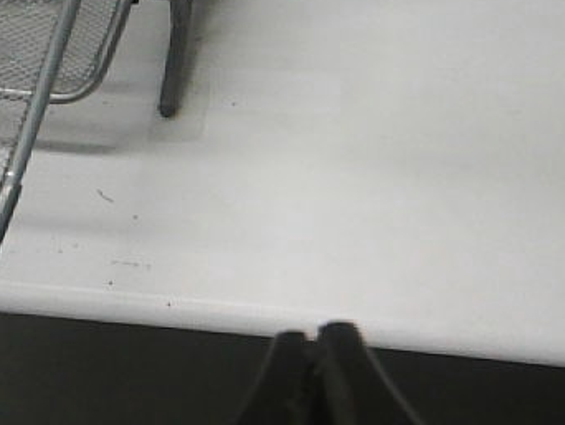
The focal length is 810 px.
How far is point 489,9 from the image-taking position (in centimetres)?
48.5

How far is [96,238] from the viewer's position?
0.42m

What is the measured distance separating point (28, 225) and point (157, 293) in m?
0.08

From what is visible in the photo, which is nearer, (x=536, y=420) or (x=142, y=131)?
(x=142, y=131)

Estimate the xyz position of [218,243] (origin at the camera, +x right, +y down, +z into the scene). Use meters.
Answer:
(-0.032, 0.016, 0.418)

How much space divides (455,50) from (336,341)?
391mm

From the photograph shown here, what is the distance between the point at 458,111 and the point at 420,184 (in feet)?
0.17

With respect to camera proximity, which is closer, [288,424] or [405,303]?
[288,424]

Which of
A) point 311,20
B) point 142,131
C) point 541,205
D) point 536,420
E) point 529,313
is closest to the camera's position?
point 529,313

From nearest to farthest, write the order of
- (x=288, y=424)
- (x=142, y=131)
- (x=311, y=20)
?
(x=288, y=424)
(x=142, y=131)
(x=311, y=20)

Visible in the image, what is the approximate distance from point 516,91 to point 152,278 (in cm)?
22.6

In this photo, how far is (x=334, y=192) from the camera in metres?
0.43

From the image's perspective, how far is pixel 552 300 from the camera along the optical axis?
396 mm

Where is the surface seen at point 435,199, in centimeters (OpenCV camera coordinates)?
(8.0, -0.7, 42.5)

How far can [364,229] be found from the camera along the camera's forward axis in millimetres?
418

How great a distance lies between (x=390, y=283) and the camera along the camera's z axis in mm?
404

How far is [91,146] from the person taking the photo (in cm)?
44.9

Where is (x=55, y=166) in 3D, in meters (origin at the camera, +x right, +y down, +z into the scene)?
(-0.122, -0.025, 0.443)

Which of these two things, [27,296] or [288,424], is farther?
[27,296]

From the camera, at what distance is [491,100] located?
1.486 feet

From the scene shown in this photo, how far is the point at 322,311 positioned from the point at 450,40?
0.19m

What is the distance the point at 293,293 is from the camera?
0.40 metres

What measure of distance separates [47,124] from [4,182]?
16.6 centimetres
